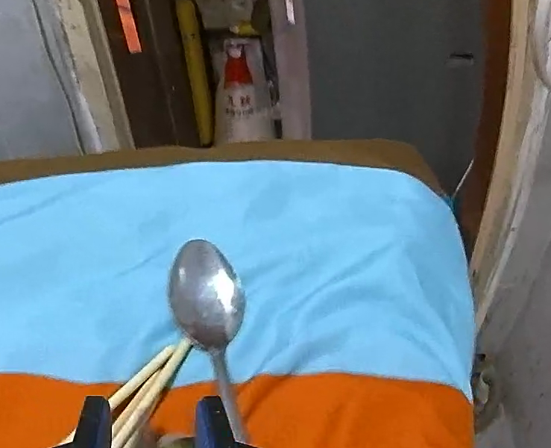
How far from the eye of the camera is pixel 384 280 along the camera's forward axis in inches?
9.21

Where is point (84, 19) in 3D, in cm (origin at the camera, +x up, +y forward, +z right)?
(31.7, 59.9, -26.2)

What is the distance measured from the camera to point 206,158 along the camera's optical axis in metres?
0.304

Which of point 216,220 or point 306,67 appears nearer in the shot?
point 216,220

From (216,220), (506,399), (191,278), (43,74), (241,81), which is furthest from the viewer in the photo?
(241,81)

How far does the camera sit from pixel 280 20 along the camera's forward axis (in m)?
1.208

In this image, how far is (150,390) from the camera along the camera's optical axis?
19.0 centimetres

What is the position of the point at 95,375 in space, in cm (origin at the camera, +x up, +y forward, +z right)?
(-7.2, 19.8, -8.4)

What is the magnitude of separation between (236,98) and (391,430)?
1529 millimetres

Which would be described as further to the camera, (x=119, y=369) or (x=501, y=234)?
(x=501, y=234)

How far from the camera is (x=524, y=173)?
2.478ft

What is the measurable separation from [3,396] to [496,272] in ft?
3.085

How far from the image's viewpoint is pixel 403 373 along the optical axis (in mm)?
203

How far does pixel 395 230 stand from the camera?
0.855ft

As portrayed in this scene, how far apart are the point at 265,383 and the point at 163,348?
2.06 inches

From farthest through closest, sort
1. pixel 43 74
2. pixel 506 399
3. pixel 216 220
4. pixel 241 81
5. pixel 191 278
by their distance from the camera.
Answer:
pixel 241 81
pixel 506 399
pixel 43 74
pixel 216 220
pixel 191 278

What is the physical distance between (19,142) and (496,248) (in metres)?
0.930

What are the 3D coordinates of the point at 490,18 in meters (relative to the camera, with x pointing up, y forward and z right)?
(0.374, 0.713, 0.413)

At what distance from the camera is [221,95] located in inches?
64.63

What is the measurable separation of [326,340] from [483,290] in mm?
856

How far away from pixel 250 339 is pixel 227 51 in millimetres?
1513

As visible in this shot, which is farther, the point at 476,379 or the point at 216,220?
the point at 476,379

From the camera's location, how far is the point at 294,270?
242 millimetres
